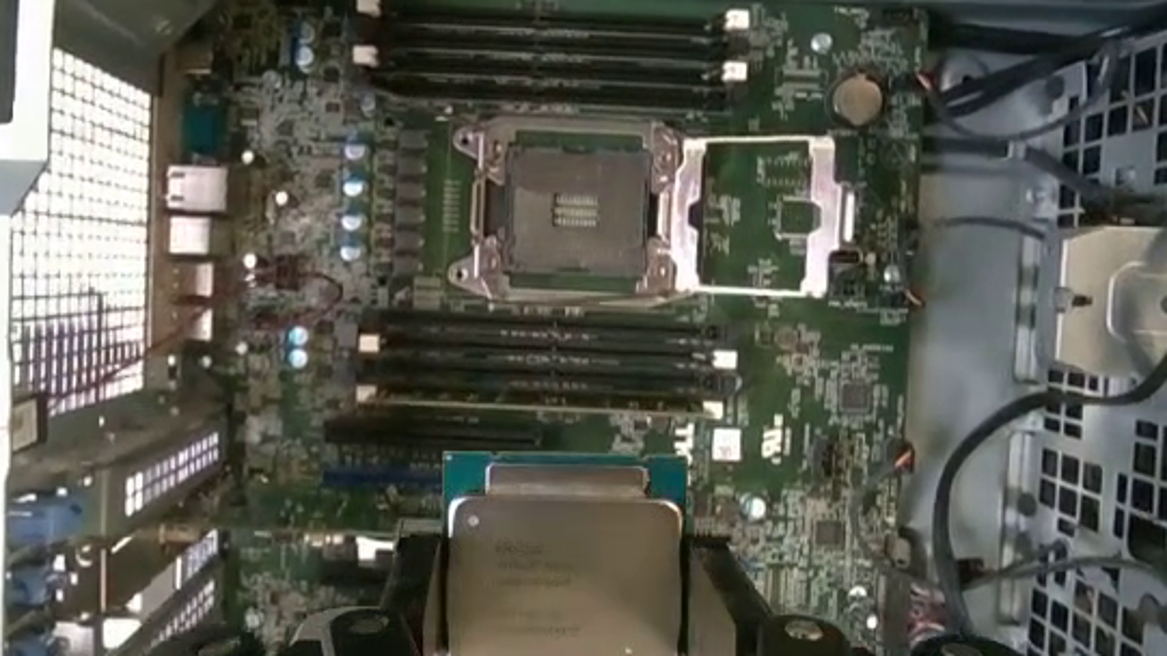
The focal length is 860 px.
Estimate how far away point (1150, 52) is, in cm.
31.3
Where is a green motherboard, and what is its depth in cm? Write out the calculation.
Location: (704, 296)
Edge pixels: (228, 315), (909, 320)
Size in pixels = √((909 − 228)² + (320 − 315)²) = 681 px
True size ≈ 28.6 cm
Depth = focal length × true size ÷ size in pixels = 860 × 28.6 ÷ 681 = 36.1 cm
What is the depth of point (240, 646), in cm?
10.1
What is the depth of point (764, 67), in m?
0.354
